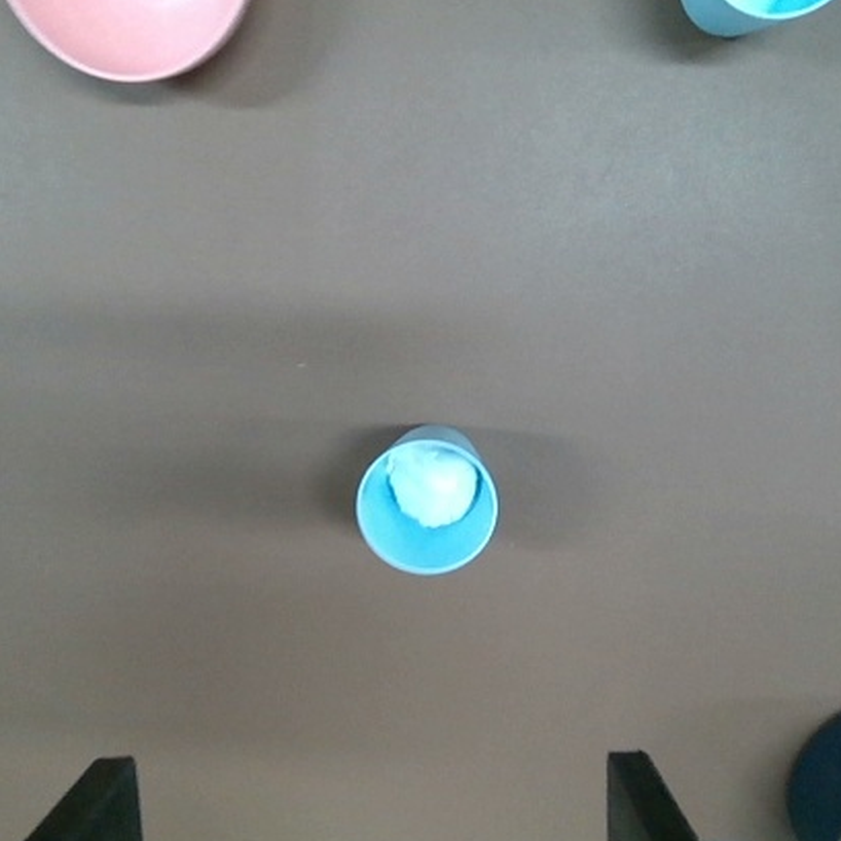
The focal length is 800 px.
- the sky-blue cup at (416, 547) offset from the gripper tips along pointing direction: 31cm
